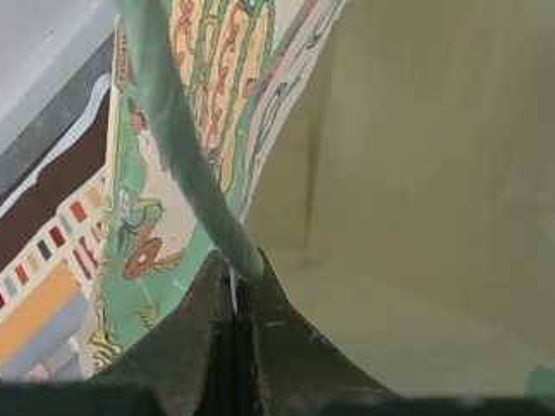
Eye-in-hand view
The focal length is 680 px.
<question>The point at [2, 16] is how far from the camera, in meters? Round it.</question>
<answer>0.41 meters.</answer>
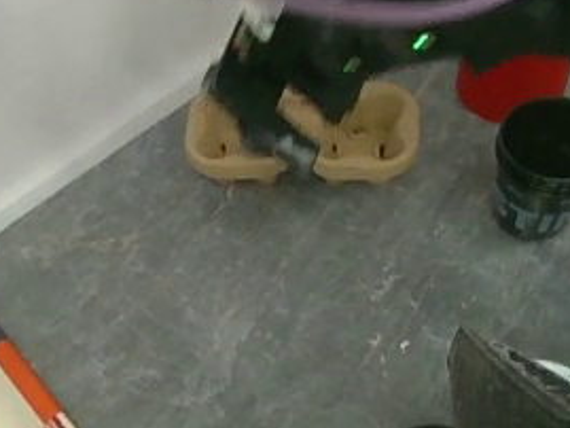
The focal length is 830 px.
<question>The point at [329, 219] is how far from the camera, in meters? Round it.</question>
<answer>0.79 meters.</answer>
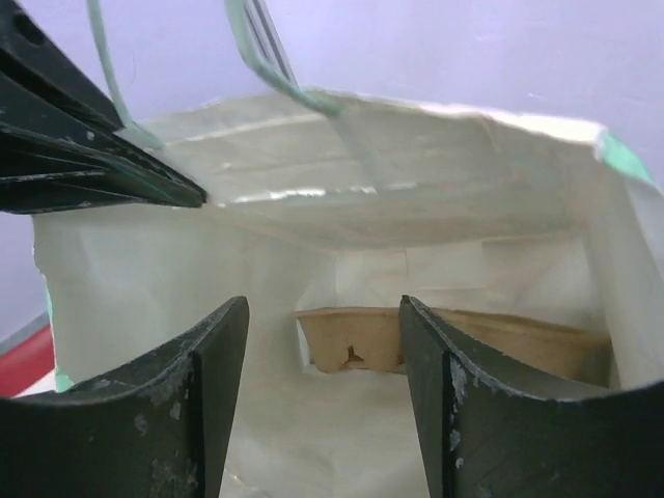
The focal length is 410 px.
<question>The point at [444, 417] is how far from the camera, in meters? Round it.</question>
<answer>0.09 meters.</answer>
